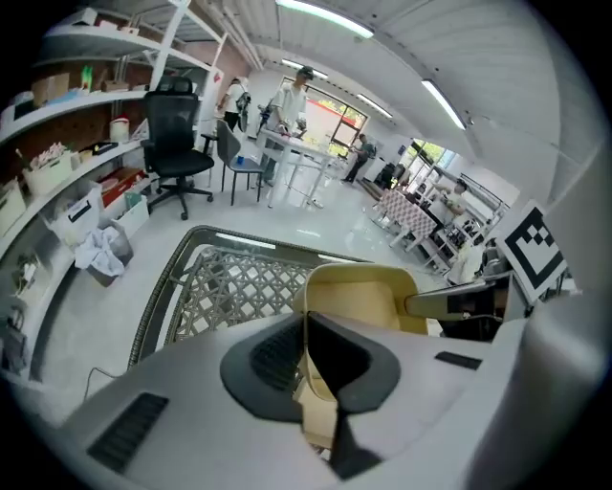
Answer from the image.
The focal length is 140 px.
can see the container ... yes
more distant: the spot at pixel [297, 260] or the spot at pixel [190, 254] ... the spot at pixel [297, 260]
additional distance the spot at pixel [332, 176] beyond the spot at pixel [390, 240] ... 170.1 centimeters
